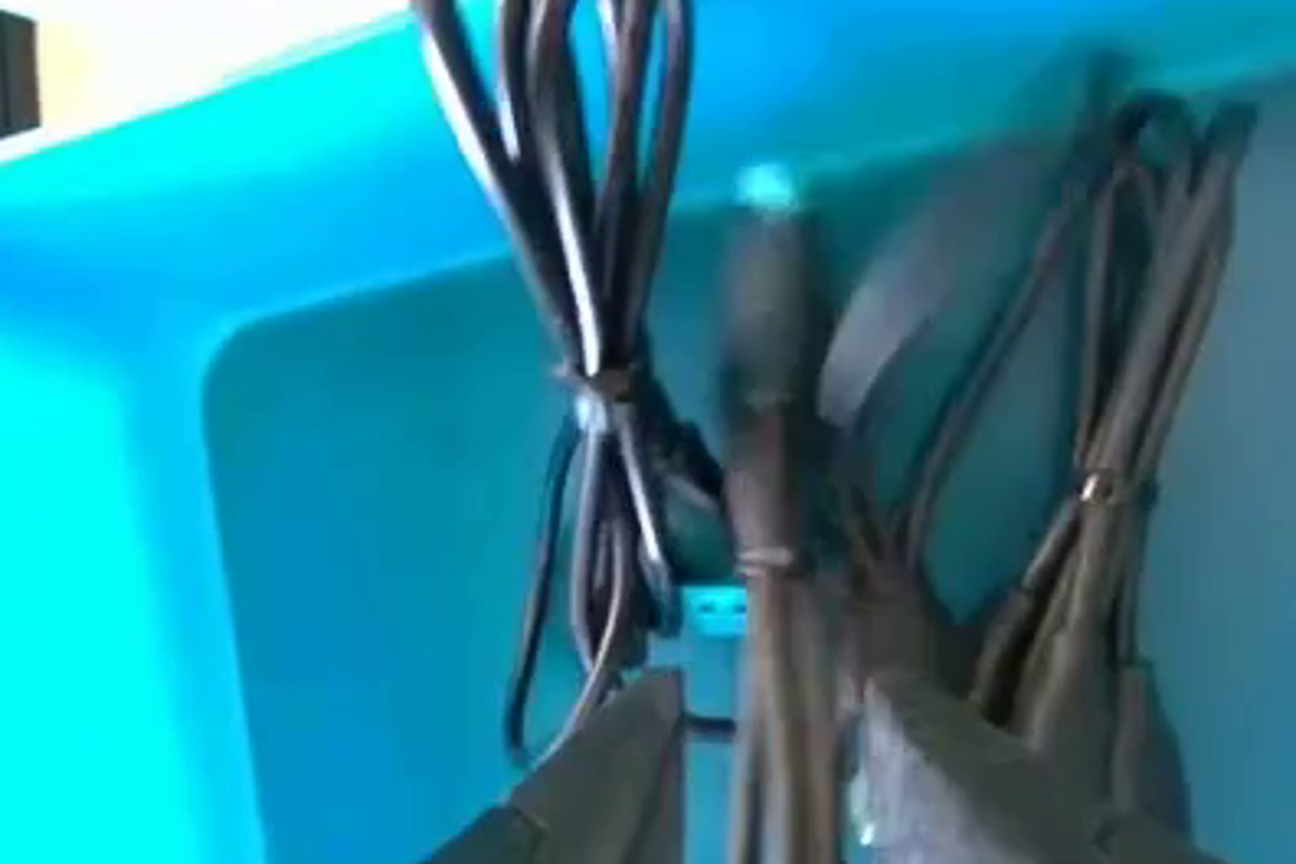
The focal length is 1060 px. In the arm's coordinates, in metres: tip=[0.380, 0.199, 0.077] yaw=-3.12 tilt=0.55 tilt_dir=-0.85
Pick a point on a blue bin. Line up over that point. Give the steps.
Blue bin: at (194, 404)
Going straight down, the gripper lands at: (851, 709)
Gap right in the picture: about -0.134 m
Gap up in the picture: about 0.053 m
Picture right, in the arm's axes = (cos(yaw), sin(yaw)) = (cos(-3.12), sin(-3.12)) = (-1.000, -0.022)
Picture up, in the arm's axes = (-sin(yaw), cos(yaw)) = (0.022, -1.000)
Move = gap right * picture right + gap up * picture up = -0.134 * (-1.000, -0.022) + 0.053 * (0.022, -1.000) = (0.135, -0.050) m
Target = tip + move = (0.380, 0.199) + (0.135, -0.050) = (0.515, 0.149) m
Length of the move = sqrt(0.135^2 + (-0.050)^2) = 0.144 m
Lined up already (within 0.02 m)? 0.144 >= 0.02, so no
